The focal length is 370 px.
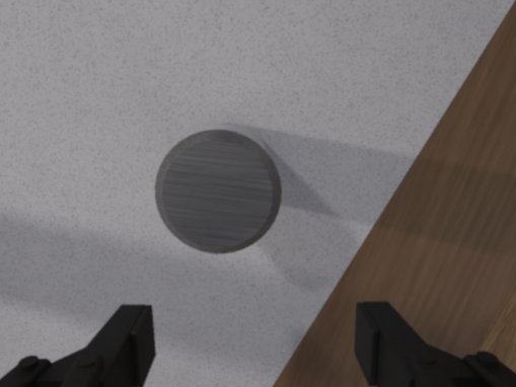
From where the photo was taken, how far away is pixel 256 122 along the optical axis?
27.7 centimetres

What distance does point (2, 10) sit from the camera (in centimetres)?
25.6

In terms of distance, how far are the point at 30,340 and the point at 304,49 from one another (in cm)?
32.5

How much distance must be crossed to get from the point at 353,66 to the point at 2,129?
0.864 ft

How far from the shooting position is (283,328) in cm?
31.2

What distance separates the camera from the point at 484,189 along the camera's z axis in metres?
0.293

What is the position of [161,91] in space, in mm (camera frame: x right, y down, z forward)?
(-71, -75, 270)

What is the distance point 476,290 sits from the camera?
310 millimetres

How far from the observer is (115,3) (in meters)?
0.257

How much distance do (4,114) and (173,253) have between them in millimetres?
164

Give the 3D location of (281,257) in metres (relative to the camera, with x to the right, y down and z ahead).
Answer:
(0.019, 0.052, 0.299)

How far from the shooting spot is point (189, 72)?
26.8 cm

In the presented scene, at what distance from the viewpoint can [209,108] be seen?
0.274 m

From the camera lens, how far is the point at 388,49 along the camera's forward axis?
0.269m

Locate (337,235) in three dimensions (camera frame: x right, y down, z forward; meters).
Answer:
(0.063, 0.033, 0.297)
